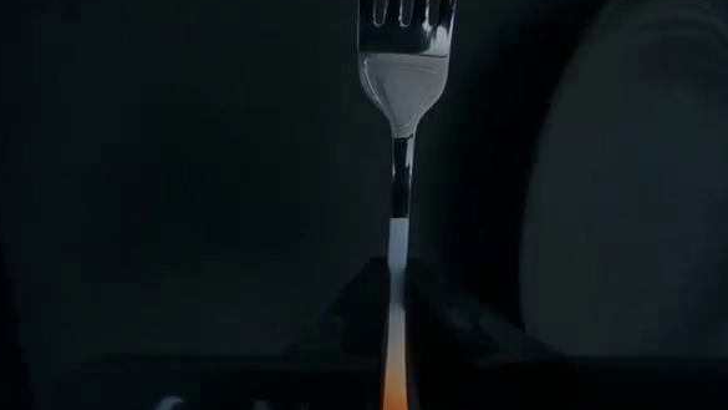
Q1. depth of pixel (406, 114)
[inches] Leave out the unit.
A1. 3.7

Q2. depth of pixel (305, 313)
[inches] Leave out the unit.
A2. 5.9

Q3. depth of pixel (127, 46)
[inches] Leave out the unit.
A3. 4.6

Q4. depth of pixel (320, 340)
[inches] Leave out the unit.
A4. 2.5

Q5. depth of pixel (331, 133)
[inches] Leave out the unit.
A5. 5.6

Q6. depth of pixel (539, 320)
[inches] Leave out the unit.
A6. 7.7

